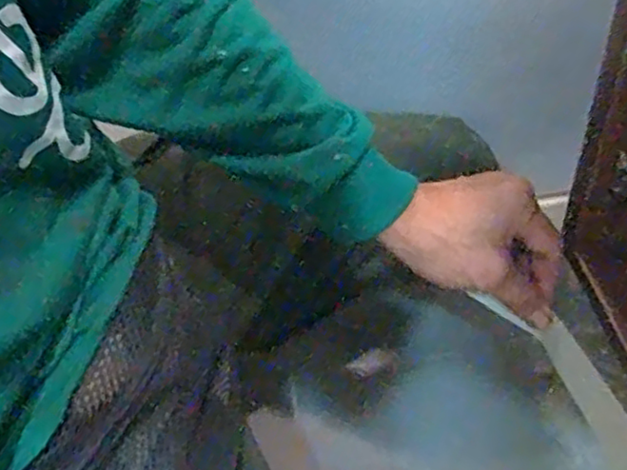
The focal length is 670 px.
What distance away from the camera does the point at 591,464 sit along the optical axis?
0.612 meters

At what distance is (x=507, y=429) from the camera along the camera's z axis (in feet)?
2.114

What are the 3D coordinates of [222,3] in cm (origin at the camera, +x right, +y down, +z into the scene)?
(-4.9, -12.5, 35.1)

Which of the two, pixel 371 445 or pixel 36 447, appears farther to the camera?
pixel 371 445

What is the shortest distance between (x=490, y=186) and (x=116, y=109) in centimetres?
22.8

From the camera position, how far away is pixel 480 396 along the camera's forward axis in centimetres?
66.4

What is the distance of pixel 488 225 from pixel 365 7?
250mm

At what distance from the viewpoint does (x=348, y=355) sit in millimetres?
690

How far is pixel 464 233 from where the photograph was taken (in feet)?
1.289

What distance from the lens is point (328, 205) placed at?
0.398 meters

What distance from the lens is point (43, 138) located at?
0.328 m

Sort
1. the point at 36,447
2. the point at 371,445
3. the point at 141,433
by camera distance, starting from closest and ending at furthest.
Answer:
1. the point at 36,447
2. the point at 141,433
3. the point at 371,445

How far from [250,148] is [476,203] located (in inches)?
5.46

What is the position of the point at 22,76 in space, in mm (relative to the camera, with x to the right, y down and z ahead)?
(-133, -73, 301)

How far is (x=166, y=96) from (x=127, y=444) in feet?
0.626

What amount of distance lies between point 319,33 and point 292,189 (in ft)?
0.770

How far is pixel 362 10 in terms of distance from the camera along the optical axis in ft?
1.823

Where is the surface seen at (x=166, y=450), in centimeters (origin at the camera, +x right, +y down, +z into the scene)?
(-8.1, 11.7, 37.5)

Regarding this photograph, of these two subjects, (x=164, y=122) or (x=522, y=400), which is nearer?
(x=164, y=122)

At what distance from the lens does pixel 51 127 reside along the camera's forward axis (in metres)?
0.329

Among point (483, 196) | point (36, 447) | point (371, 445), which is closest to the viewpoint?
point (36, 447)

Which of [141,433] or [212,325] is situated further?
[212,325]

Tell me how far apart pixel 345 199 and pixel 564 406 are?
37.7 centimetres
